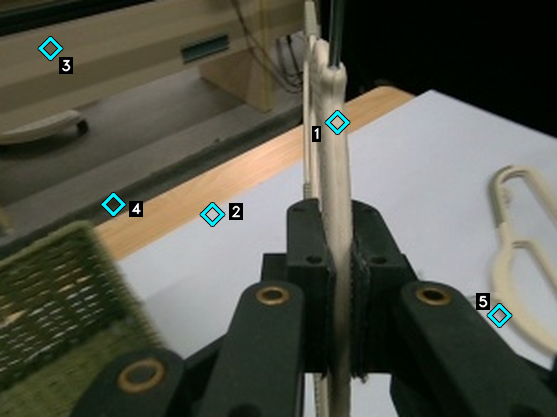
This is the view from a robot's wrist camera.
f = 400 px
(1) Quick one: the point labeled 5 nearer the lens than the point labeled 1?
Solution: No.
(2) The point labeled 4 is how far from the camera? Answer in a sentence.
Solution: I'd estimate 1.445 m.
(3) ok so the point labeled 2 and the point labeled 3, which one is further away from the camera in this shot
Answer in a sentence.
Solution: The point labeled 3 sits farther back.
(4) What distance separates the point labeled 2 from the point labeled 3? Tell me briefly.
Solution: Looks like 1.050 m.
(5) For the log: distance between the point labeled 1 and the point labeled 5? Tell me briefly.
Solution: Roughly 0.375 m in a straight line.
